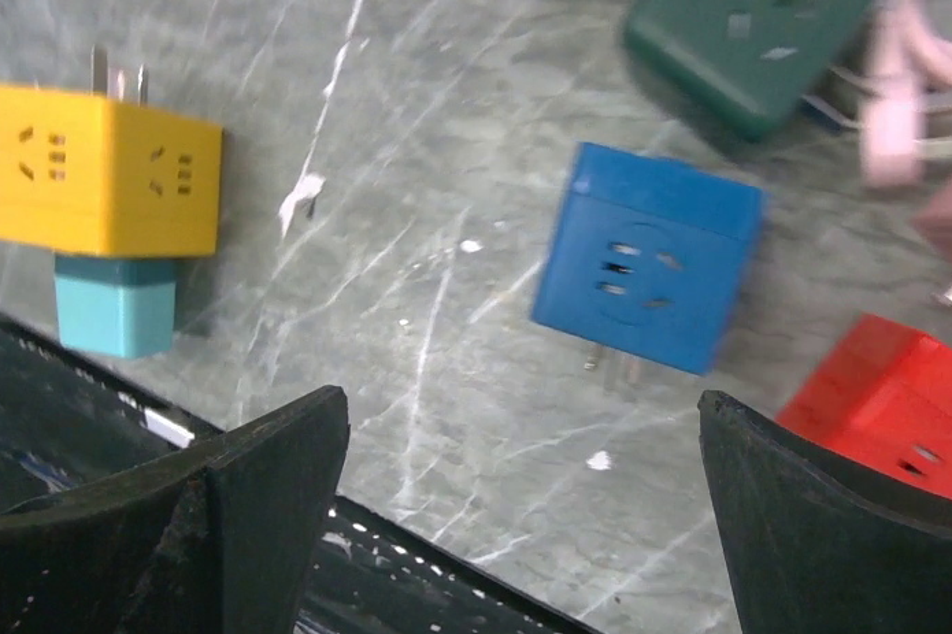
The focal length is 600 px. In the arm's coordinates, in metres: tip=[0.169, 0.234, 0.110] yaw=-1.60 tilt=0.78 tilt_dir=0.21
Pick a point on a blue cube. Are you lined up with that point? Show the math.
Blue cube: pixel (659, 222)
Where the gripper would land if lowered straight down: (587, 343)
Gap right in the picture ≈ 0.032 m
Gap up in the picture ≈ 0.046 m
Picture right, in the arm's axes = (cos(yaw), sin(yaw)) = (cos(-1.60), sin(-1.60)) = (-0.029, -1.000)
Picture up, in the arm's axes = (-sin(yaw), cos(yaw)) = (1.000, -0.029)
Move = gap right · picture right + gap up · picture up = 0.032 · (-0.029, -1.000) + 0.046 · (1.000, -0.029) = (0.045, -0.033) m
Goal = tip + move = (0.169, 0.234) + (0.045, -0.033) = (0.214, 0.201) m
Distance to move = √(0.045² + (-0.033)²) = 0.056 m
Lined up (within 0.02 m)? 0.056 ≥ 0.02, so no
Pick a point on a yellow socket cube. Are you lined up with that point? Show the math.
Yellow socket cube: pixel (103, 165)
Where the gripper would land if lowered straight down: (587, 343)
Gap right in the picture ≈ -0.169 m
Gap up in the picture ≈ 0.070 m
Picture right, in the arm's axes = (cos(yaw), sin(yaw)) = (cos(-1.60), sin(-1.60)) = (-0.029, -1.000)
Picture up, in the arm's axes = (-sin(yaw), cos(yaw)) = (1.000, -0.029)
Move = gap right · picture right + gap up · picture up = -0.169 · (-0.029, -1.000) + 0.070 · (1.000, -0.029) = (0.075, 0.167) m
Goal = tip + move = (0.169, 0.234) + (0.075, 0.167) = (0.244, 0.401) m
Distance to move = √(0.075² + 0.167²) = 0.183 m
Lined up (within 0.02 m)? 0.183 ≥ 0.02, so no
